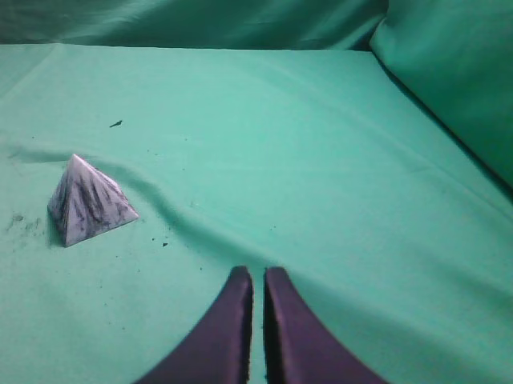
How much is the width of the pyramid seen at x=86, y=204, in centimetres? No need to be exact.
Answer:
6
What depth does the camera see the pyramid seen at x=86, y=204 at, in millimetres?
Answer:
318
